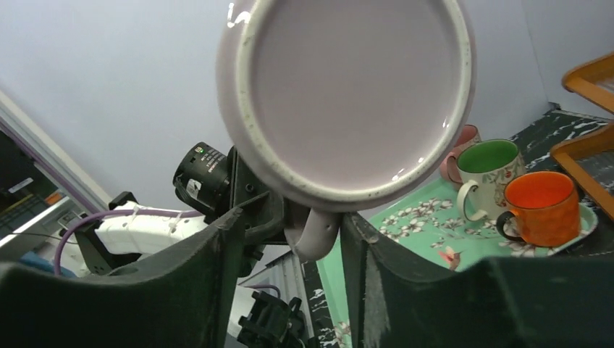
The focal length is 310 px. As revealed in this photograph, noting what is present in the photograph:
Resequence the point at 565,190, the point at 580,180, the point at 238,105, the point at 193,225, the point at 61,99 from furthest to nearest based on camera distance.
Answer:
the point at 61,99
the point at 580,180
the point at 565,190
the point at 193,225
the point at 238,105

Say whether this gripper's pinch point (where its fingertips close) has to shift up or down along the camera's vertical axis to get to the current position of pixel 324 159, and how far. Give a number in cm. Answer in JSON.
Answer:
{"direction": "up", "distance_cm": 2.4}

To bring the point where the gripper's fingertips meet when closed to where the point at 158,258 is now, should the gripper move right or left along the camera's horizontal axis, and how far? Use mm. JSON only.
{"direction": "left", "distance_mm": 33}

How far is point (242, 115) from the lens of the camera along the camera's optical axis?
0.340ft

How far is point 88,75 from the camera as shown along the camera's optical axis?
61.8 cm

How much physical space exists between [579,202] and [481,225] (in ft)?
0.482

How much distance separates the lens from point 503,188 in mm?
507

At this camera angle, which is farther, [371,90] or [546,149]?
[546,149]

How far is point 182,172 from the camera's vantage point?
310mm

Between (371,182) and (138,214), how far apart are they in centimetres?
40.5

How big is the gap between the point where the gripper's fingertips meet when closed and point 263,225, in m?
0.057

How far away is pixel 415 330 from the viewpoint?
0.054 m

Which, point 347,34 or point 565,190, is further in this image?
point 565,190

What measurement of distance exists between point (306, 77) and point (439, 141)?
2.18 inches

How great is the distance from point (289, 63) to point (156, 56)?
628 mm

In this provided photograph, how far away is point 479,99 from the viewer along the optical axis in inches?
29.70

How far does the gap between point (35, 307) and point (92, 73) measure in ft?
2.415

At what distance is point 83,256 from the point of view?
17.76 inches

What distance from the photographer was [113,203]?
0.460 meters

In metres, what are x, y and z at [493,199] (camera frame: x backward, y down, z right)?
(-0.539, 0.039, 0.322)

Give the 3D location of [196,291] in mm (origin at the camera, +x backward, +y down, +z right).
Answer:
(-80, 29, -28)

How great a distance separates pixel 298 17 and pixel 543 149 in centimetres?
74.1

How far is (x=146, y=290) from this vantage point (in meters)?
0.056

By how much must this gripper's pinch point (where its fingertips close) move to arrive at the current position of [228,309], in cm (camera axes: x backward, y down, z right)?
(3.6, 3.0, -2.1)

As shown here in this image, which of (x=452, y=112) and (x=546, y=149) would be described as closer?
(x=452, y=112)

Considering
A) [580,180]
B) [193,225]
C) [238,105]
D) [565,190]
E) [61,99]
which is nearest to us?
[238,105]

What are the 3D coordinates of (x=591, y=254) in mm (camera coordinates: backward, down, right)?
(-438, 108, 401)
